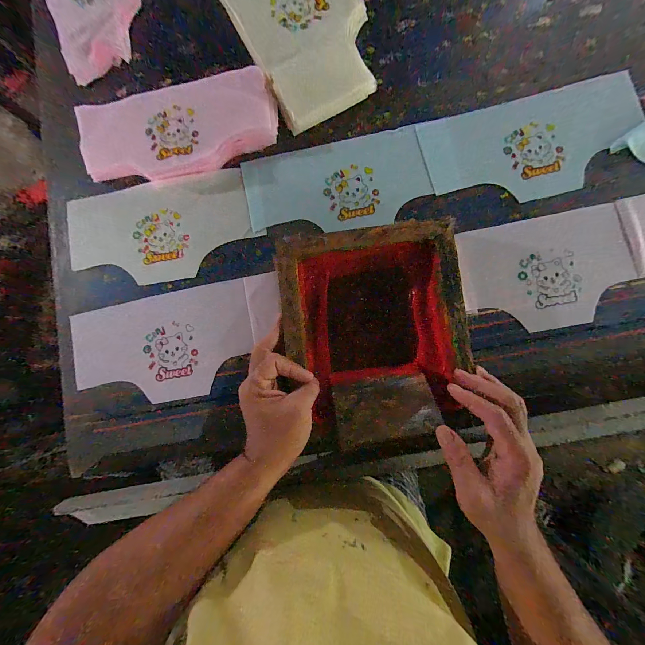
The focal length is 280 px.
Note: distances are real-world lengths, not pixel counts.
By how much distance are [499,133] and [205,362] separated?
550mm

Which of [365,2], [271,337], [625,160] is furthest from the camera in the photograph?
[365,2]

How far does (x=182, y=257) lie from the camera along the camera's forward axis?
16.46 inches

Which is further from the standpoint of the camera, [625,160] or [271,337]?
[625,160]

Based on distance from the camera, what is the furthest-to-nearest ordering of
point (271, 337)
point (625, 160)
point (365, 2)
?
point (365, 2), point (625, 160), point (271, 337)

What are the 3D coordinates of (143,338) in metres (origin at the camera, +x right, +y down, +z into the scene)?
(-0.267, 0.024, 0.413)

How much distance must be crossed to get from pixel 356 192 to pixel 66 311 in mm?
480

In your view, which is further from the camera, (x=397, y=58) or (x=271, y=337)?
(x=397, y=58)

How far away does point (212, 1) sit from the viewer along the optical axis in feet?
1.506

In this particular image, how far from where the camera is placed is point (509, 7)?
1.436ft

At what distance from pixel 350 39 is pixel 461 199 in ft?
0.967

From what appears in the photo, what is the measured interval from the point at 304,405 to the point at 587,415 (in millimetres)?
541

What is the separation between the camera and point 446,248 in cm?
35.3

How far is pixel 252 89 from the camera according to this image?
1.396 ft

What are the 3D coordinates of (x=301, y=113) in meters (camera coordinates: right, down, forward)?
(-0.032, -0.313, 0.416)

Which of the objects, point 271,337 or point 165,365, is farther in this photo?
point 165,365

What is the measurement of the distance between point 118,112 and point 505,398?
661 millimetres

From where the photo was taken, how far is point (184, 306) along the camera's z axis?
16.07 inches

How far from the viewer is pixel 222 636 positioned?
0.723 ft

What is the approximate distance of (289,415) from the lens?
304mm

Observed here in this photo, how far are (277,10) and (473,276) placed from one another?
0.512 meters

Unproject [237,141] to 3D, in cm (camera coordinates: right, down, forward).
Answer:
(-13.0, -27.6, 42.2)

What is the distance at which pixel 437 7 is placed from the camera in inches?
17.35
